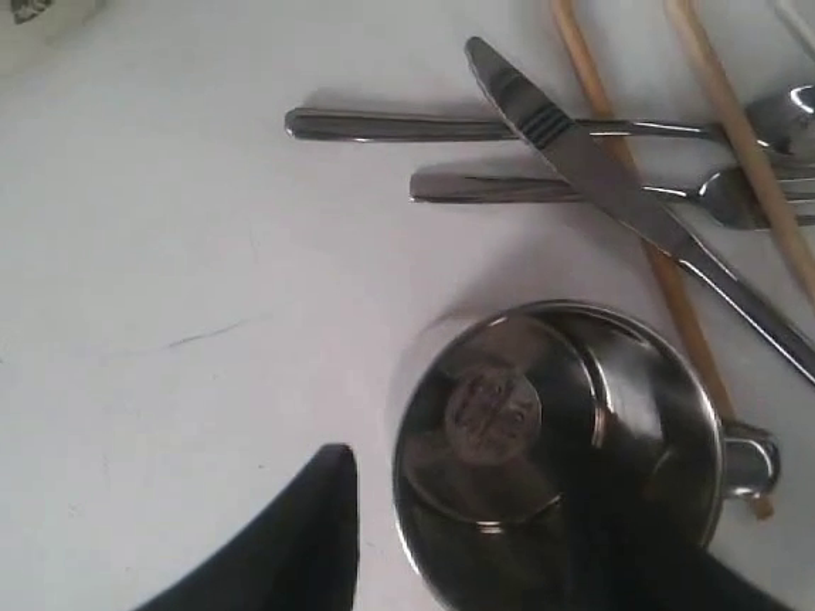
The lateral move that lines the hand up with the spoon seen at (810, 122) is thirteen centimetres to the right.
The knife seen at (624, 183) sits sixteen centimetres from the gripper's fingertips.
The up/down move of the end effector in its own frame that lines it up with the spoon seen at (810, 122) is five centimetres up.
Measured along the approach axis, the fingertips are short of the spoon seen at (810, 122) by sixteen centimetres.
